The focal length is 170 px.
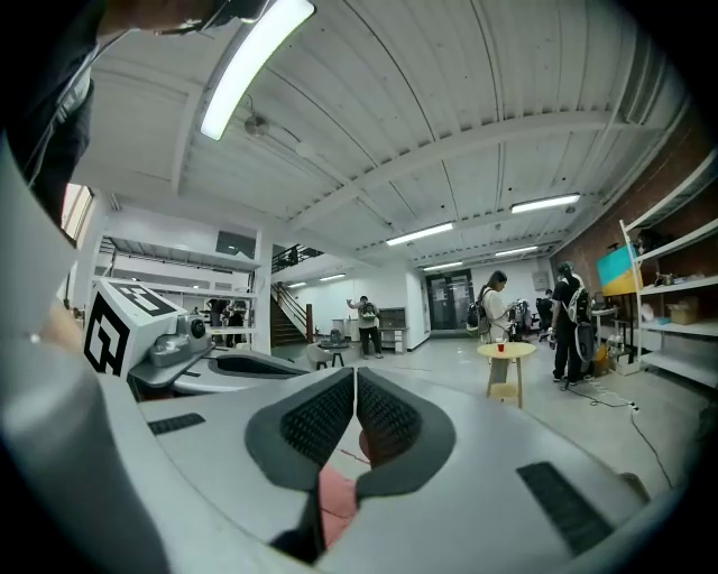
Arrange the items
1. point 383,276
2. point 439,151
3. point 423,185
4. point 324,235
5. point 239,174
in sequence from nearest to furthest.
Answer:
point 439,151, point 239,174, point 423,185, point 324,235, point 383,276

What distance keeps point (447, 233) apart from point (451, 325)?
11.804ft

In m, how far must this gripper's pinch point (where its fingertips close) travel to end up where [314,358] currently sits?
2.142

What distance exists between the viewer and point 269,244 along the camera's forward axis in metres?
2.617

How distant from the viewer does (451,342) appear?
16.597 ft

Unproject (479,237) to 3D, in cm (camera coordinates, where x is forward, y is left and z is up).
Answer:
(371.9, -317.0, 124.2)

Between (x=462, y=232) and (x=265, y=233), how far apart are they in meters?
4.193

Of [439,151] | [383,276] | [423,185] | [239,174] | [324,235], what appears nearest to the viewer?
[439,151]

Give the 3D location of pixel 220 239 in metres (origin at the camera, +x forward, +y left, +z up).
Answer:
(7.069, 6.871, 2.325)

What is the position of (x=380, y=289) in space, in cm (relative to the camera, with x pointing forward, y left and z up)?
(530.8, -77.2, -14.5)

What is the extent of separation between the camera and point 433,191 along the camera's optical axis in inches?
88.41

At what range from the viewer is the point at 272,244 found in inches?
104.31

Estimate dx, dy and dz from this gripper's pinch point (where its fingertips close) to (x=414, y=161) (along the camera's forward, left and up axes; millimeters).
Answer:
(1453, -642, 1402)

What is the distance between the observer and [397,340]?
14.543 feet

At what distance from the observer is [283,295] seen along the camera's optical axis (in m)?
5.800

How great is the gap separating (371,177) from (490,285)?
202.4 centimetres

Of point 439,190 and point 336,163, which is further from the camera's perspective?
point 439,190

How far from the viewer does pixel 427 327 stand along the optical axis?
597.6cm

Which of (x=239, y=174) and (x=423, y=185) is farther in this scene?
(x=423, y=185)

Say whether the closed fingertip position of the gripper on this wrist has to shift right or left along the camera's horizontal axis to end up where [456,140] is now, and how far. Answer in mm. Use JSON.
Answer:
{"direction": "right", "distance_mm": 1026}

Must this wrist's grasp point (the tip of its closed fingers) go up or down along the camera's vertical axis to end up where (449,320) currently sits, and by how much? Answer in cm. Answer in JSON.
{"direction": "down", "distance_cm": 122.3}

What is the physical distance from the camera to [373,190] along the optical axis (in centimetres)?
227.0

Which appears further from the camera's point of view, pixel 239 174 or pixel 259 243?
pixel 259 243

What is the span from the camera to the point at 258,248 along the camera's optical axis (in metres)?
2.517

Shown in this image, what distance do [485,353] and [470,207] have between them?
2.555 m

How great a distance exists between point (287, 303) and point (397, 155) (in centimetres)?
544.9

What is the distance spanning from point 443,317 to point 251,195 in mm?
6545
